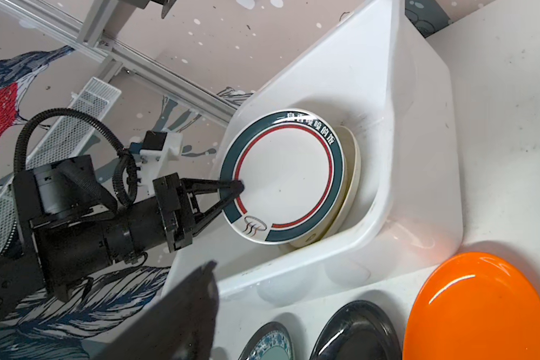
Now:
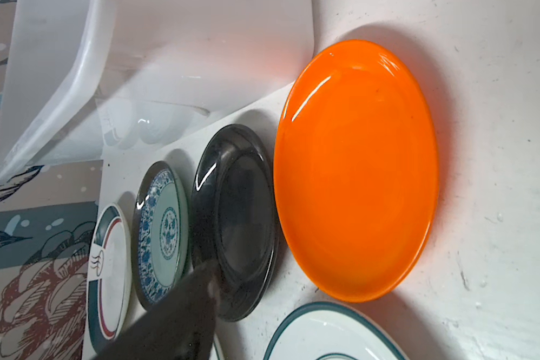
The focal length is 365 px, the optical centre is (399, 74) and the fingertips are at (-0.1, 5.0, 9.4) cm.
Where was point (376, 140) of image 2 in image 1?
[501, 339]
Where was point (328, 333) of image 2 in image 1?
out of view
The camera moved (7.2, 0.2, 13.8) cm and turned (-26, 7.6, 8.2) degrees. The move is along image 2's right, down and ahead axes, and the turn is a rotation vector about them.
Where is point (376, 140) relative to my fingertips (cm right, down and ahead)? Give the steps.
Same point in image 1: (501, 339)
Lens distortion: small
Without the rotation = (501, 339) rotated by (26, -7.6, -8.2) degrees = (456, 125)
Parallax in x = 456 - 376 = 80 px
Pixels from centre = 456 - 399 = 57 px
Depth = (focal length × move right - pixels from centre × move ahead) / parallax = (365 × 7.2 - 57 × 13.8) / 80 = (2628 - 786.6) / 80 = 1841.4 / 80 = 23.0 cm
Right of the camera ≈ -1.5 cm
Down from the camera ≈ 3.9 cm
Offset = (right, down, depth) - fingertips = (-1.5, 3.9, 23.0) - (-0.1, 5.0, 9.4) = (-1.4, -1.1, 13.6) cm
If I closed now, would that point be between the fingertips? no
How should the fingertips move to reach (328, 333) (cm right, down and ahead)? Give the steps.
Same point in image 1: out of view, so can't triangulate
Depth by eye ≈ 23.5 cm
Right of the camera ≈ -4.6 cm
Down from the camera ≈ 15.7 cm
Offset = (right, down, depth) - fingertips = (-4.6, 15.7, 23.5) - (-0.1, 5.0, 9.4) = (-4.5, 10.7, 14.1) cm
If I closed now, would that point be between the fingertips? no
